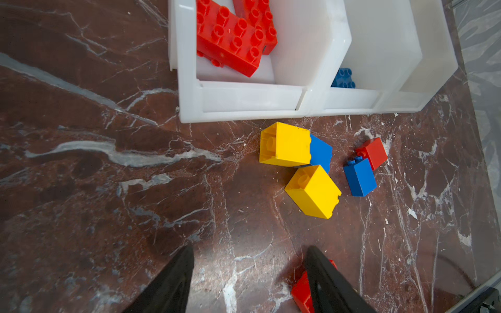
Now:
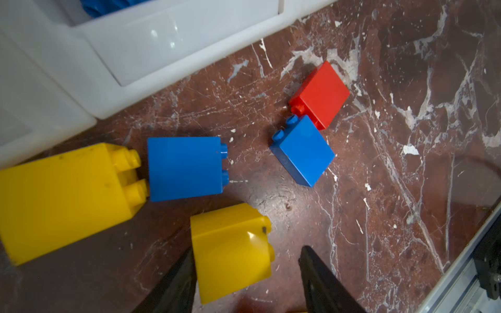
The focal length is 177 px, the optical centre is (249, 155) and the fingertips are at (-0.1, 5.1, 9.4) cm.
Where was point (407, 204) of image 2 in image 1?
[408, 249]
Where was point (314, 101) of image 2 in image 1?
[371, 153]
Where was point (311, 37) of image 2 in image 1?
[370, 124]
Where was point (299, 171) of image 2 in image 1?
[359, 184]
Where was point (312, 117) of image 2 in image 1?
[370, 161]
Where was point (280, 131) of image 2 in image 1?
[352, 160]
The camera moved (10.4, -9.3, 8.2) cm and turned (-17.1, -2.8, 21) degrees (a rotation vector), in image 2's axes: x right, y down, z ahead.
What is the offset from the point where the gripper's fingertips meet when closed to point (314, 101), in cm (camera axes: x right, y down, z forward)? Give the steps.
Match in image 1: (371, 153)
Lens distortion: small
Without the rotation = (371, 153) rotated by (17.1, 2.8, -21) degrees = (376, 46)
Disparity in x = 376 - 314 = 62 px
Pixels from centre = 376 - 249 = 127 px
Depth = (focal length * move right - pixels from centre * move ahead) / disparity = (177 * 10.4 - 127 * 8.2) / 62 = (1840.8 - 1041.4) / 62 = 799.4 / 62 = 12.9 cm
Right of the camera ≈ 4.8 cm
Down from the camera ≈ -3.7 cm
From the fingertips = (right, down, depth) - fingertips = (4.8, -3.7, 12.9) - (-0.1, 5.1, 9.4) = (4.9, -8.8, 3.5) cm
Would the fingertips close on that exact spot? no
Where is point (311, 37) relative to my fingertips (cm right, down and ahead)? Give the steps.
Match in image 1: (370, 124)
Lens distortion: small
Without the rotation = (370, 124) rotated by (17.1, 2.8, -21) degrees = (369, 10)
Disparity in x = 369 - 311 = 58 px
Pixels from centre = 369 - 249 = 120 px
Depth = (focal length * move right - pixels from centre * move ahead) / disparity = (177 * 10.4 - 120 * 8.2) / 58 = (1840.8 - 984) / 58 = 856.8 / 58 = 14.8 cm
Right of the camera ≈ 5.2 cm
Down from the camera ≈ -9.3 cm
From the fingertips = (right, down, depth) - fingertips = (5.2, -9.3, 14.8) - (-0.1, 5.1, 9.4) = (5.3, -14.4, 5.4) cm
Would the fingertips close on that exact spot? no
